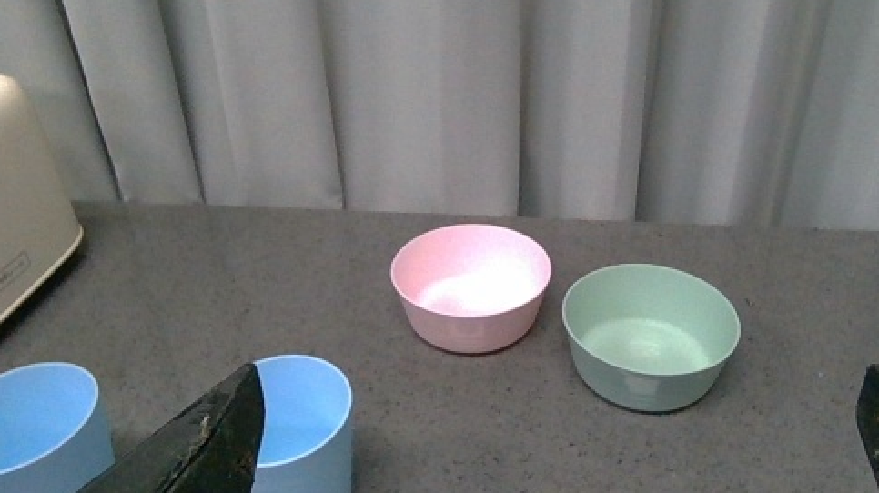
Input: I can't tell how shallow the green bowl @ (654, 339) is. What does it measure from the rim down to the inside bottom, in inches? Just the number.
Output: 1.8
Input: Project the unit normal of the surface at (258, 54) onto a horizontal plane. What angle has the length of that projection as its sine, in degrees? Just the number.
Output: 83
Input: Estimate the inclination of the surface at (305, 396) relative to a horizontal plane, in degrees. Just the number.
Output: 83
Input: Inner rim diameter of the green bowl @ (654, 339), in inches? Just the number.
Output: 4.5
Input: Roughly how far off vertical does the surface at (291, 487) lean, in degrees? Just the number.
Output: 7
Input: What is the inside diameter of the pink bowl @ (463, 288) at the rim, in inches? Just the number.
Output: 4.5
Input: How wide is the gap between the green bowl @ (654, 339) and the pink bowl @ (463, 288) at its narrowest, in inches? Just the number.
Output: 0.7
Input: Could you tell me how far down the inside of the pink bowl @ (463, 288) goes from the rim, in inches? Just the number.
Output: 1.7
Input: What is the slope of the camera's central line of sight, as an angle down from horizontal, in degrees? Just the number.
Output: 32
